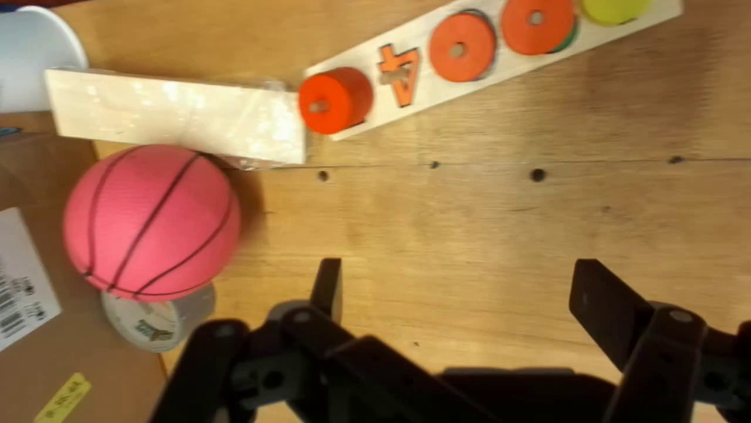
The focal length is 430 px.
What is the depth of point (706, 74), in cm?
23.8
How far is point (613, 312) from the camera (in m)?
0.13
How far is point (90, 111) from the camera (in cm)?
34.3
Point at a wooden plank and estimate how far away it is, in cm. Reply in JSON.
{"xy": [408, 37], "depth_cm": 26.7}
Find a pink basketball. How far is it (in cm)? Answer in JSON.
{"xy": [152, 210], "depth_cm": 28.2}
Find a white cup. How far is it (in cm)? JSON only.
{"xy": [40, 44], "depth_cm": 33.8}
